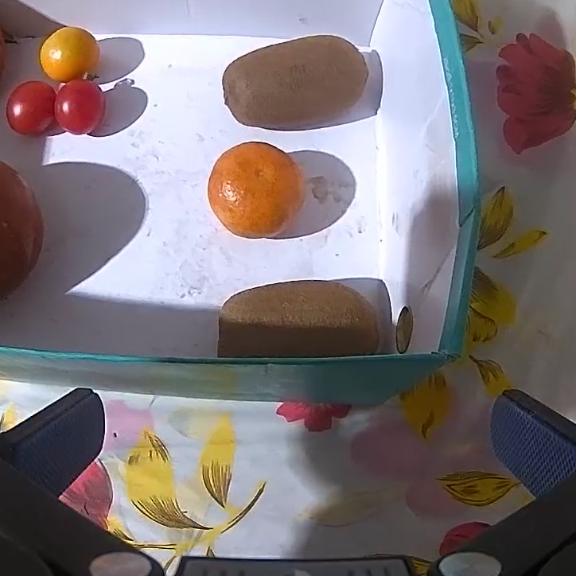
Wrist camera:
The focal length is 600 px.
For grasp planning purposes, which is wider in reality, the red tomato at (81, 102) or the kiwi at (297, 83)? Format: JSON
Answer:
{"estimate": "kiwi"}
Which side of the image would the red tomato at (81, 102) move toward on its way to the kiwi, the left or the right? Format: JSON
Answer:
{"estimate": "right"}
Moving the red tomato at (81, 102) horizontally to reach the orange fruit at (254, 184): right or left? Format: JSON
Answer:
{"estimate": "right"}
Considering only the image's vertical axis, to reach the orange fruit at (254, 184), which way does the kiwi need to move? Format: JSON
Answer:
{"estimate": "down"}
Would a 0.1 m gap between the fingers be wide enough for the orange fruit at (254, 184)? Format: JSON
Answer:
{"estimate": true}
